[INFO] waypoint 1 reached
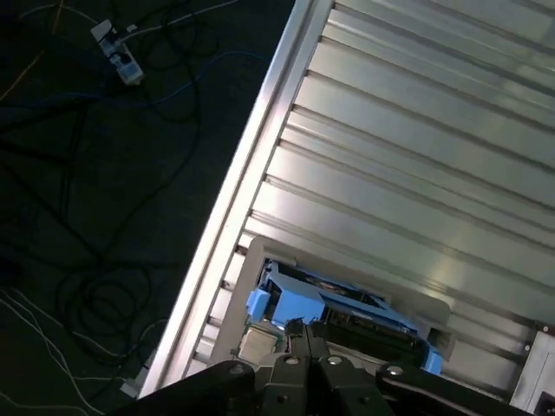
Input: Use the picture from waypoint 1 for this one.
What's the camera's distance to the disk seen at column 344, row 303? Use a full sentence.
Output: The disk seen at column 344, row 303 appears at a camera distance of 0.224 m.
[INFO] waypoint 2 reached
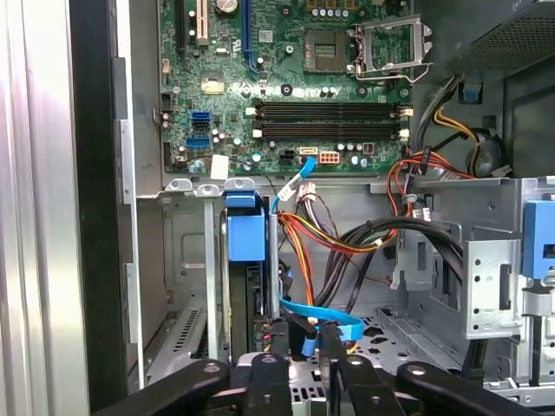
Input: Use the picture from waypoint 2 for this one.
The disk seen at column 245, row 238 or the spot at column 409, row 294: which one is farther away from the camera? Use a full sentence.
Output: When the disk seen at column 245, row 238 and the spot at column 409, row 294 are compared by camera distance, the farther is the spot at column 409, row 294.
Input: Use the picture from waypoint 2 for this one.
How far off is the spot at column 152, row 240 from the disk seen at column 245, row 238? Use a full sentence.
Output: The vector from the disk seen at column 245, row 238 to the spot at column 152, row 240 has a length of 0.139 m.
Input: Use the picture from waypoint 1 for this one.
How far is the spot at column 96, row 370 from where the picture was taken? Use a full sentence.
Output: In camera coordinates, the spot at column 96, row 370 has a depth of 1.160 m.
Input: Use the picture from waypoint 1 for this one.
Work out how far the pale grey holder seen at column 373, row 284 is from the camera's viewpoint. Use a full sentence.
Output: The pale grey holder seen at column 373, row 284 lies at roughly 0.351 m from the camera.
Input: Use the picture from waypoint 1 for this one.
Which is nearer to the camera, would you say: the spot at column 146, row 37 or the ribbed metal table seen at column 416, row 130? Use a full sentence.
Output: Between the ribbed metal table seen at column 416, row 130 and the spot at column 146, row 37, the nearer to the camera turns out to be the ribbed metal table seen at column 416, row 130.
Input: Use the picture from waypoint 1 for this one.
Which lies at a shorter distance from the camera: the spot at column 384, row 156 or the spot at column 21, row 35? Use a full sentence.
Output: From the camera's viewpoint, the closer of the spot at column 384, row 156 and the spot at column 21, row 35 is the spot at column 384, row 156.
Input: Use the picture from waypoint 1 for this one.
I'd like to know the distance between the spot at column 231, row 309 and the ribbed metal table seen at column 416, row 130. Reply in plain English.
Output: Straight-line distance, the spot at column 231, row 309 to the ribbed metal table seen at column 416, row 130: 0.267 m.
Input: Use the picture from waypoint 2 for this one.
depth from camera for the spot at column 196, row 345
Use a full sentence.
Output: Measured from the camera, the spot at column 196, row 345 is 0.257 m away.
